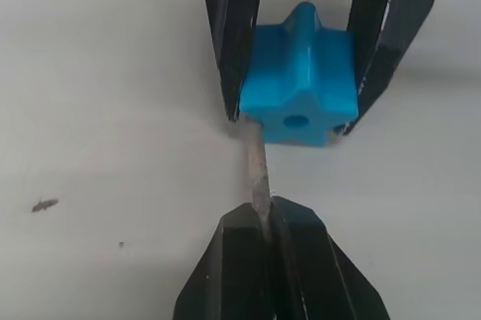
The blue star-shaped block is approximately 28 millimeters in width.
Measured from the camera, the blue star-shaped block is 95 millimeters away.
